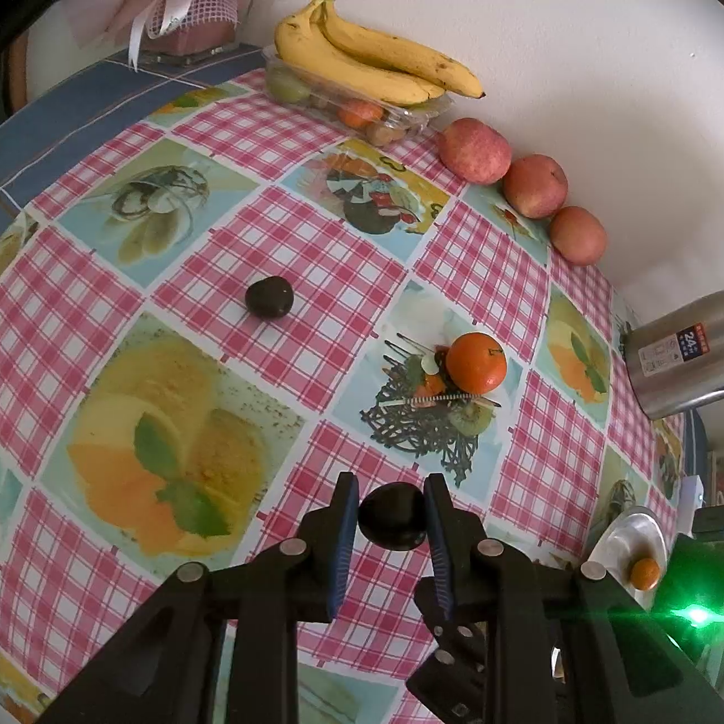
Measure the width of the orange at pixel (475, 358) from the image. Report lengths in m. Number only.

0.039

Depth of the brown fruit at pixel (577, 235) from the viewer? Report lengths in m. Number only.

0.313

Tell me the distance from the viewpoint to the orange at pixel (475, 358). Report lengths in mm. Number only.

203

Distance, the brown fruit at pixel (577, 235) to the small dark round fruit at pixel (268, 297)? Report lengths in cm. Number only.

33.7

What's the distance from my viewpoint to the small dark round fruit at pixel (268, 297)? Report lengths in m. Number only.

0.170

